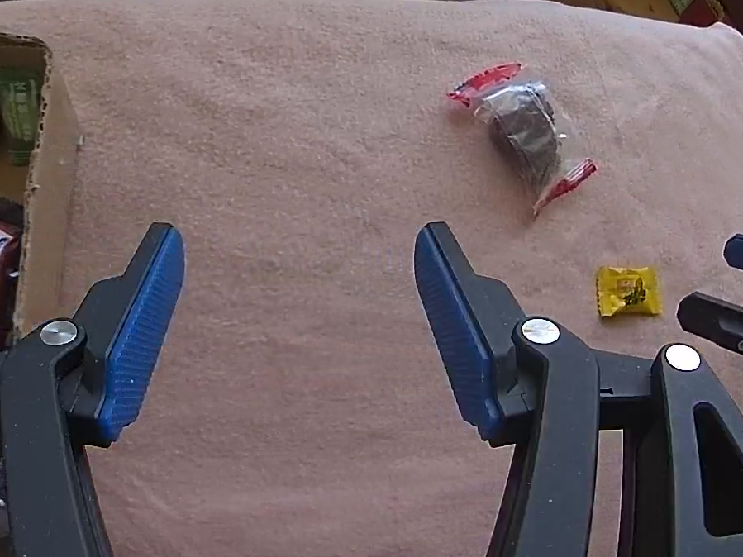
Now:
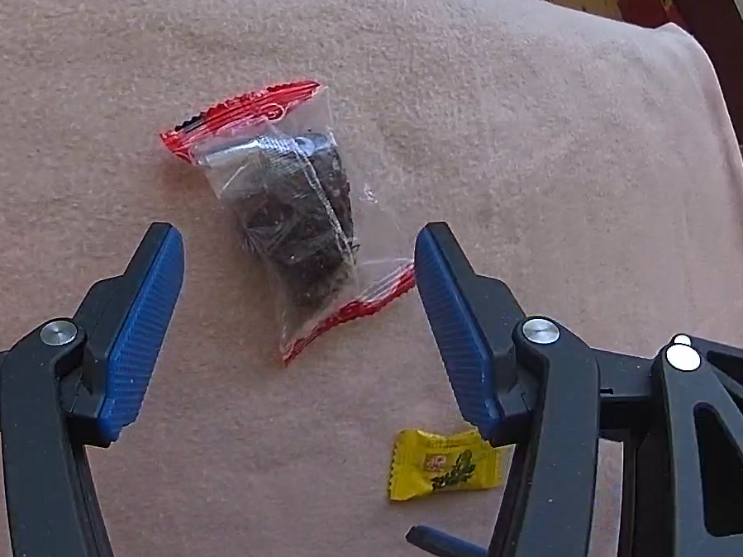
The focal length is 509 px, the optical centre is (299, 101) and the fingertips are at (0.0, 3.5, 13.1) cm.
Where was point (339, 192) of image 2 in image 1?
[550, 113]
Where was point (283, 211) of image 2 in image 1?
[525, 123]
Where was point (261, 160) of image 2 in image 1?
[511, 97]
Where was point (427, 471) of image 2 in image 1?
[619, 292]
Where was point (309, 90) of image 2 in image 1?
[517, 67]
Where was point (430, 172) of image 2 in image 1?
[583, 115]
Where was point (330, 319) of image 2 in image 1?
[553, 191]
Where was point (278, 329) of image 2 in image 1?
[528, 199]
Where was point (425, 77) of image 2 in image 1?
[569, 62]
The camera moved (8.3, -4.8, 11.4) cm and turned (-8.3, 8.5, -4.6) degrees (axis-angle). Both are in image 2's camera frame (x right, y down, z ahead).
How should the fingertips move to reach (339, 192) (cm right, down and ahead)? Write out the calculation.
In image 1: (550, 113)
Lens distortion: large, but it has little effect on this depth
Corrected for the turn = (550, 113) rotated by (8.3, -8.5, 4.6) degrees = (464, 57)
Shift in y = 57 - 192 = -135 px
Pixels from centre = 57 - 101 = -44 px
Depth = (focal length * move down - pixels from centre * move ahead) / shift = (509 * (-4.8) - (-44) * 11.4) / (-135) = (-2443.2 - (-501.6)) / (-135) = -1941.6 / (-135) = 14.4 cm
Right of the camera = (x - centre x) * depth / focal length = (339 - 299) * 14.4 / 509 = 1.1 cm
Down from the camera = (y - centre y) * depth / focal length = (192 - 101) * 14.4 / 509 = 2.6 cm
Offset = (right, down, depth) - fingertips = (1.1, 2.6, 14.4) - (0.0, 3.5, 13.1) = (1.1, -0.9, 1.3) cm
Would closing now pinch that exact spot? no
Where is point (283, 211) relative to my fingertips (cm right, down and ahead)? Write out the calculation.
In image 1: (525, 123)
Lens distortion: too large to triangulate
Depth ≈ 13.8 cm
Right of the camera = (x - centre x) * depth / focal length = (283 - 299) * 13.8 / 509 = -0.4 cm
Down from the camera = (y - centre y) * depth / focal length = (211 - 101) * 13.8 / 509 = 3.0 cm
Offset = (right, down, depth) - fingertips = (-0.4, 3.0, 13.8) - (0.0, 3.5, 13.1) = (-0.4, -0.5, 0.7) cm
Would closing now pinch that exact spot? maybe
